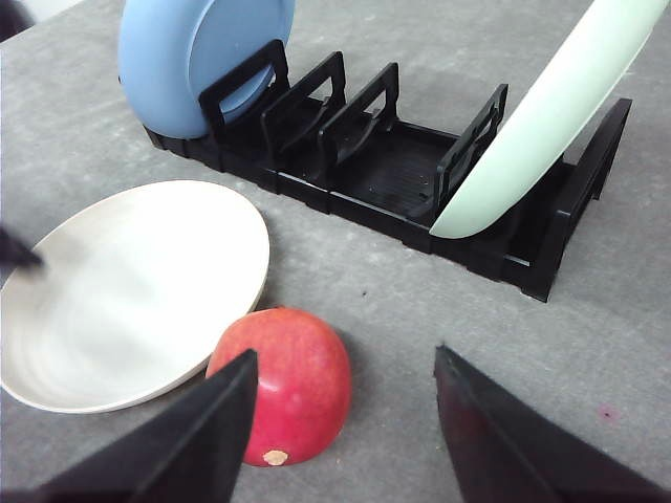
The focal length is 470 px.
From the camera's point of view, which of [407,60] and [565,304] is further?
[407,60]

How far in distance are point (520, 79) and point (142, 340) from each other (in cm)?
42.2

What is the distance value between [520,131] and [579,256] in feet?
0.530

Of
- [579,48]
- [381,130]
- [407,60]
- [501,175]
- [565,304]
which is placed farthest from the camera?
[407,60]

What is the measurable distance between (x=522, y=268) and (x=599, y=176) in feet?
0.317

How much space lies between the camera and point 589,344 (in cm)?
28.6

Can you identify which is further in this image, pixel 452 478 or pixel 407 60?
pixel 407 60

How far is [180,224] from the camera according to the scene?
410 mm

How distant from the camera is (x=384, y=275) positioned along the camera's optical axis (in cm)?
34.2

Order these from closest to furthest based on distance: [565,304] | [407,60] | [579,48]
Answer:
[579,48], [565,304], [407,60]

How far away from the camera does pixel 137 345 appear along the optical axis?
0.332m

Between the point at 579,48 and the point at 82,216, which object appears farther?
the point at 82,216

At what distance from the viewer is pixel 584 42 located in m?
0.189

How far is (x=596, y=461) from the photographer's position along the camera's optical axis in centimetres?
7.4

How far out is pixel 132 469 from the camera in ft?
0.236

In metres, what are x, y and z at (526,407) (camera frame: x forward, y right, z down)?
(0.093, 0.036, 0.031)

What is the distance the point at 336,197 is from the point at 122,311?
0.597 ft

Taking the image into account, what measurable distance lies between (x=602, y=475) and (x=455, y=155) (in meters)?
0.260

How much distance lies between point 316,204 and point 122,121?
0.946 feet

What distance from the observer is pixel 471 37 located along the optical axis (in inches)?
21.63

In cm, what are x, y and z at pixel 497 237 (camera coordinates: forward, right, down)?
(31.1, 10.0, -0.8)

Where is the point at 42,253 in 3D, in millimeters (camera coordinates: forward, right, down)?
(381, -241, 2)

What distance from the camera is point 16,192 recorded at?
1.558ft
